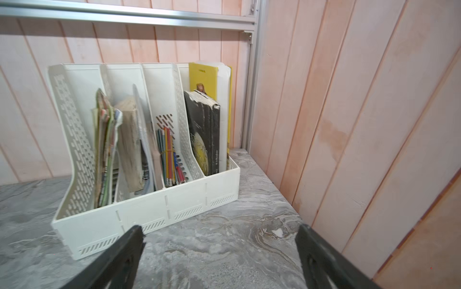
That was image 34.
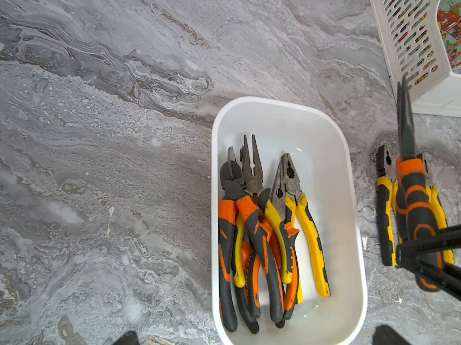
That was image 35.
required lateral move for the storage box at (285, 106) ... right
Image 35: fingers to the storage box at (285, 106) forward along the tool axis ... 22.2 cm
